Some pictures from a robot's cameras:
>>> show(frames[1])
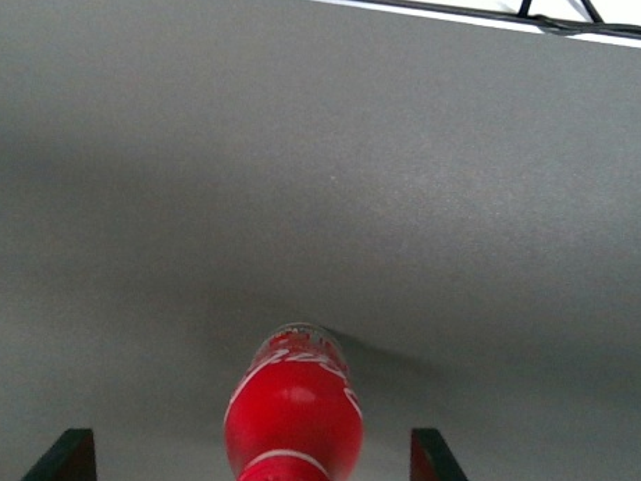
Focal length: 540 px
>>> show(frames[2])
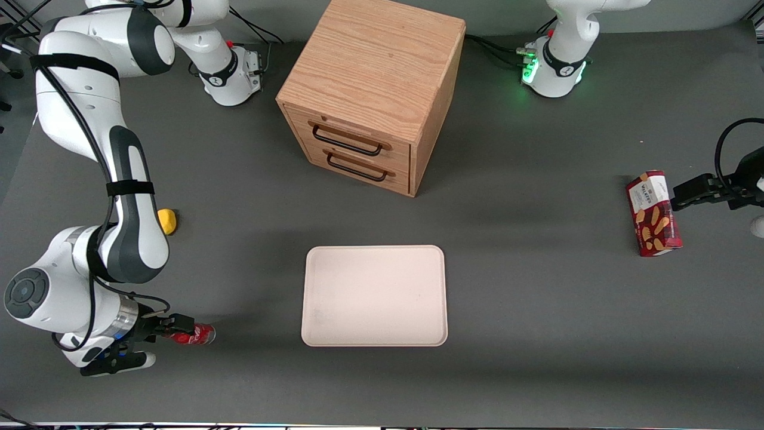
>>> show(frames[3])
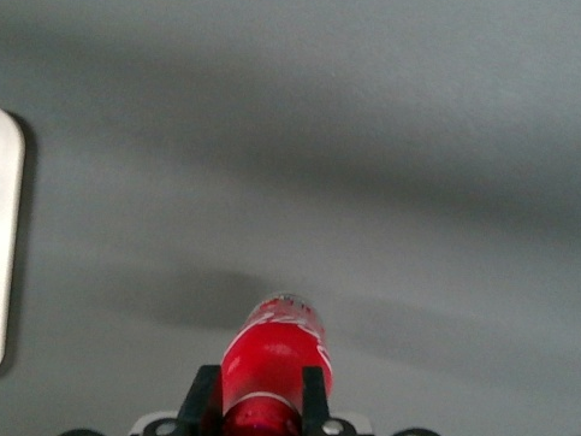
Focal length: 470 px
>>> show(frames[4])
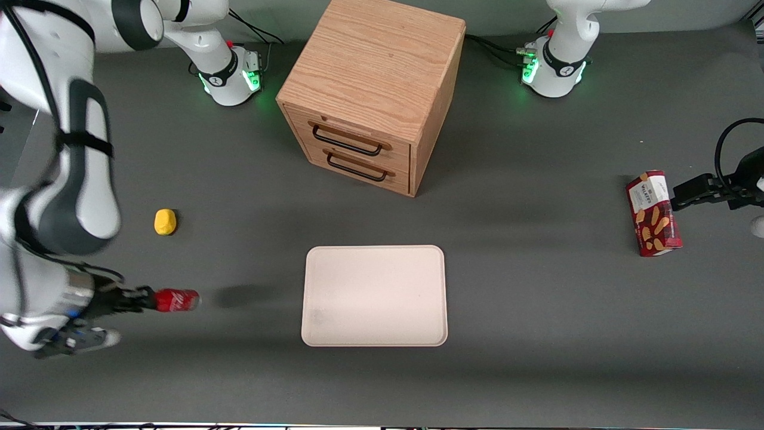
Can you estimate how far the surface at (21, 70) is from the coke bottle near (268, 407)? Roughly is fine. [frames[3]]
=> Just about 408mm.
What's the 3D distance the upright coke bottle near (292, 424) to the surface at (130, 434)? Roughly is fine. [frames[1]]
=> It's about 183mm.
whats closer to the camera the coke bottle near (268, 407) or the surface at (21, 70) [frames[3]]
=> Going with the coke bottle near (268, 407).
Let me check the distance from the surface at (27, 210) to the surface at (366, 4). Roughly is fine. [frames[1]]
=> Straight line: 228mm.
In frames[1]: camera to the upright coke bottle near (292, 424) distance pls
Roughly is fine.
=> Approximately 156mm.
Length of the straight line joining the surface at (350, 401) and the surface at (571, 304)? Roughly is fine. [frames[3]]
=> Straight line: 215mm.
